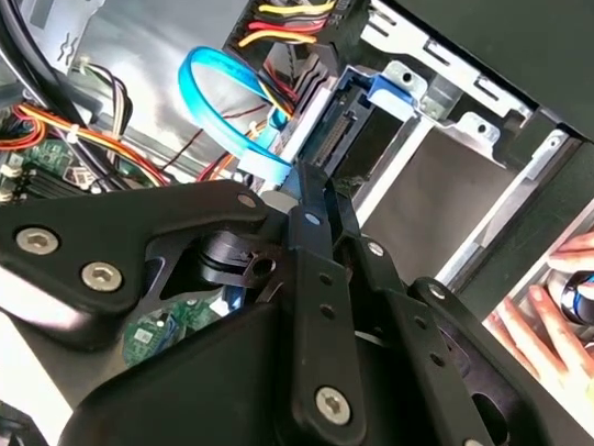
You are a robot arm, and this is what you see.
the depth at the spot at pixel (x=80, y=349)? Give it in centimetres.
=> 6.9 centimetres
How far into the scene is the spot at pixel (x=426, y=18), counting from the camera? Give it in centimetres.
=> 13.5 centimetres
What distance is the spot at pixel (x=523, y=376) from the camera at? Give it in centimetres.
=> 9.7 centimetres
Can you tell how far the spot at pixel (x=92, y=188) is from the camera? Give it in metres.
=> 0.299 metres
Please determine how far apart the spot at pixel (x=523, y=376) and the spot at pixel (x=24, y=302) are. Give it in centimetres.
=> 10.0 centimetres
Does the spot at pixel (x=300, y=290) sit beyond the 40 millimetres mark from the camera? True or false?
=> True
